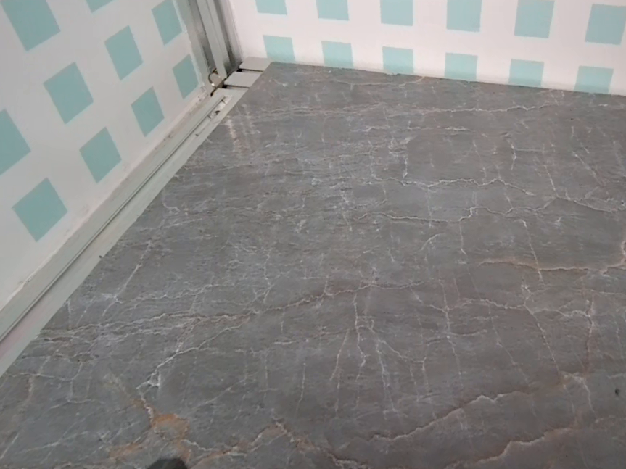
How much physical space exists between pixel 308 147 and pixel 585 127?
0.672 feet

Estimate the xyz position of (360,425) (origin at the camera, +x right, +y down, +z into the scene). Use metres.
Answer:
(0.022, 0.077, 0.214)

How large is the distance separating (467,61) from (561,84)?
0.288ft

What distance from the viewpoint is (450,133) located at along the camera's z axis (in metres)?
0.34

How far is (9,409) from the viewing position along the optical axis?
25.6 centimetres

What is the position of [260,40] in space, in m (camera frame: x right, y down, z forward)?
(-0.046, -0.178, 0.493)

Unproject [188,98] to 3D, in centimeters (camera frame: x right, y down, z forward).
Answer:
(-11.2, -12.3, 50.0)

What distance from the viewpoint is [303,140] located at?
0.36 meters

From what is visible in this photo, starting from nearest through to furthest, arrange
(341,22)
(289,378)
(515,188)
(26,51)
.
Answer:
(289,378), (515,188), (26,51), (341,22)

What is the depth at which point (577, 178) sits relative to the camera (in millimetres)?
290

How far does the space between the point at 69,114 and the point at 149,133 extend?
0.259 ft

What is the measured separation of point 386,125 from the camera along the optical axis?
14.27 inches

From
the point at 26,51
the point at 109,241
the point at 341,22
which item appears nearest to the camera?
the point at 109,241

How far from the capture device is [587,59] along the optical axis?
14.78 inches

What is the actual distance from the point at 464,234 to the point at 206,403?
0.16 meters

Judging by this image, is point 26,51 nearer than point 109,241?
No

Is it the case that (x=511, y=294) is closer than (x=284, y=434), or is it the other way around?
(x=284, y=434)

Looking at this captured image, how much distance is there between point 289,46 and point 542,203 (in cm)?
30.3

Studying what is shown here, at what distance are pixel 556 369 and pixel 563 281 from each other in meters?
0.05

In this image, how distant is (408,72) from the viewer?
452mm

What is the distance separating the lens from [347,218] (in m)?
0.30

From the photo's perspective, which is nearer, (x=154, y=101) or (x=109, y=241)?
(x=109, y=241)

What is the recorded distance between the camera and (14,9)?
0.34 metres
